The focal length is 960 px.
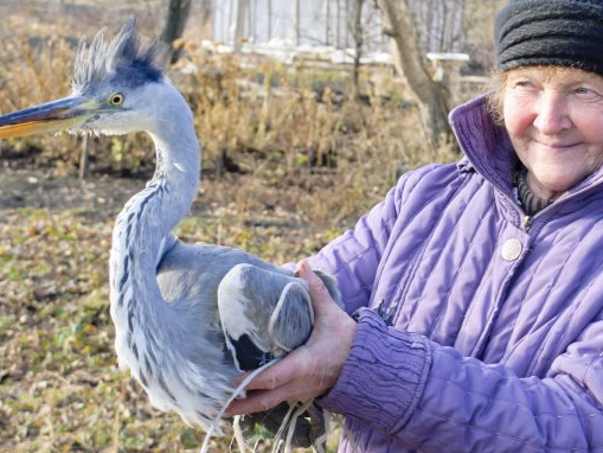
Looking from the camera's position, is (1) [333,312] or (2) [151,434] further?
(2) [151,434]

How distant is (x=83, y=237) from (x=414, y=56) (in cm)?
413

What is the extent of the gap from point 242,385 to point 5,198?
316 inches

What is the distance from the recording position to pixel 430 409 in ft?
5.89

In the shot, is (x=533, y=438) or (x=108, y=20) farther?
(x=108, y=20)

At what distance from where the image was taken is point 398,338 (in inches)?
73.6

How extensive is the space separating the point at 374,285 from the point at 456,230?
269mm

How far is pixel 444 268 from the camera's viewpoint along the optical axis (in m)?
2.17

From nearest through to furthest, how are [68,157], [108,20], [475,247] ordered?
[475,247] < [68,157] < [108,20]

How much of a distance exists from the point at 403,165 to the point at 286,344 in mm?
7565

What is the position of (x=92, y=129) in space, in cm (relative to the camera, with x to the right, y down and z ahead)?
(-58, -27, 266)

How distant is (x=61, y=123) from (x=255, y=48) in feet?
45.5

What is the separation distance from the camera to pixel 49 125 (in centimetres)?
256

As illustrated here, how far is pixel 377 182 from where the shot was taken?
9359 mm

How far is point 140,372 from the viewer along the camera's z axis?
222cm

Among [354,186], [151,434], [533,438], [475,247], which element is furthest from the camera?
[354,186]

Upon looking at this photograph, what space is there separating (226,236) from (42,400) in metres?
2.98

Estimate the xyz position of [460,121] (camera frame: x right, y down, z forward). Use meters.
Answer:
(0.37, -0.25, 2.25)

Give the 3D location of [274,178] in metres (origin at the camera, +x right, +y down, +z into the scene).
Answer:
(-0.29, -0.51, 10.24)

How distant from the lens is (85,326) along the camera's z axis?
20.9 ft

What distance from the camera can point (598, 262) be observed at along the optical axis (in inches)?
76.7

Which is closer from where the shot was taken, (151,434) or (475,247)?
(475,247)

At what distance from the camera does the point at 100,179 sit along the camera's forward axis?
10301 millimetres
